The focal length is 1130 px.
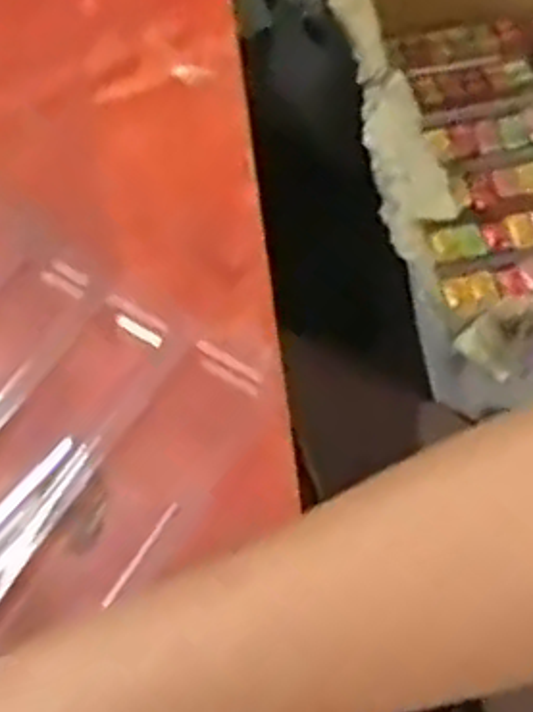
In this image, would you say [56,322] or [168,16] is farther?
[168,16]

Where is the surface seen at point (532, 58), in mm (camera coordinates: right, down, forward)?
(185, -207, 773)

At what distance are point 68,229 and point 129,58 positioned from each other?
9.0cm

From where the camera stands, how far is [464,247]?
28.49 inches

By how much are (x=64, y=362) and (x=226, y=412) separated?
63 mm

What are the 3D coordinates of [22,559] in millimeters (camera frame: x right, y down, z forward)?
(-82, 67, 382)

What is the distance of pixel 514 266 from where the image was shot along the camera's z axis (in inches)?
28.25

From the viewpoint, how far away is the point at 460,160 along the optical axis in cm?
74.4

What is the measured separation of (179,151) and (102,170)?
1.25 inches

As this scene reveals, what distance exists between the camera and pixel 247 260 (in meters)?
0.42

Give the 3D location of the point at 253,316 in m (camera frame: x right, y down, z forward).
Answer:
(-0.005, -0.015, 0.412)

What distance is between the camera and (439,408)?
0.52m

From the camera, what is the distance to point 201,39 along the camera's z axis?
0.47 metres

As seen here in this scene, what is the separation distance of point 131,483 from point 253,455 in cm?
4.3

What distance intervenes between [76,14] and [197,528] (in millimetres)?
239

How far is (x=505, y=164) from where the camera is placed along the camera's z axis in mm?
748

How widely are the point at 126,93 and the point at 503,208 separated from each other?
34.6cm

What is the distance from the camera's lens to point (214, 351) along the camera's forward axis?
40.4cm

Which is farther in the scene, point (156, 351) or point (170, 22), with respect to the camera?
point (170, 22)

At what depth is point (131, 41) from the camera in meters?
0.48
